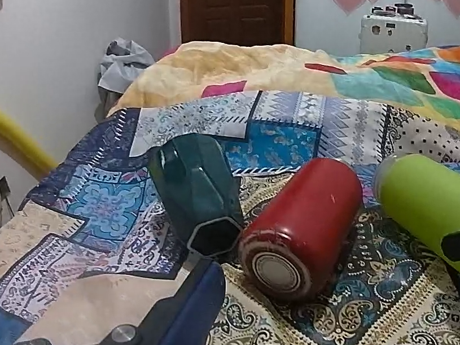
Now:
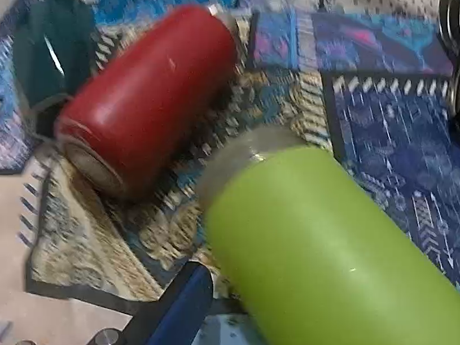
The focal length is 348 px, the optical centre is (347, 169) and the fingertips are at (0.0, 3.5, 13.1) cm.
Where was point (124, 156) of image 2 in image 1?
[315, 261]
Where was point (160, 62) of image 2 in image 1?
[321, 197]
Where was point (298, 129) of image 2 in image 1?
[416, 249]
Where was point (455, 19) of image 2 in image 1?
out of view
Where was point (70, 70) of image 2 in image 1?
[226, 199]
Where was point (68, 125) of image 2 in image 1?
[267, 236]
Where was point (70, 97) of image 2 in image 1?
[231, 220]
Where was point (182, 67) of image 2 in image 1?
[338, 201]
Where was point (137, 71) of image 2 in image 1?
[302, 203]
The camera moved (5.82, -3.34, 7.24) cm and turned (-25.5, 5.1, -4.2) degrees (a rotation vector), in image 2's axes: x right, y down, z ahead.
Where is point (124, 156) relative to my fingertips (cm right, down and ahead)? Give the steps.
In image 1: (315, 261)
Lens distortion: too large to triangulate
Depth by eye ≈ 12.7 cm
Right of the camera ≈ -9.6 cm
Down from the camera ≈ -0.6 cm
Offset = (right, down, depth) − fingertips = (-9.6, -0.6, 12.7) − (0.0, 3.5, 13.1) = (-9.6, -4.1, -0.4) cm
Would closing now pinch that exact spot? no
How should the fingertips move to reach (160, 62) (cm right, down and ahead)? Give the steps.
In image 1: (321, 197)
Lens distortion: too large to triangulate
Depth by eye ≈ 14.9 cm
Right of the camera ≈ -9.4 cm
Down from the camera ≈ -5.3 cm
Offset = (right, down, depth) − fingertips = (-9.4, -5.3, 14.9) − (0.0, 3.5, 13.1) = (-9.4, -8.8, 1.8) cm
Would closing now pinch that exact spot? no
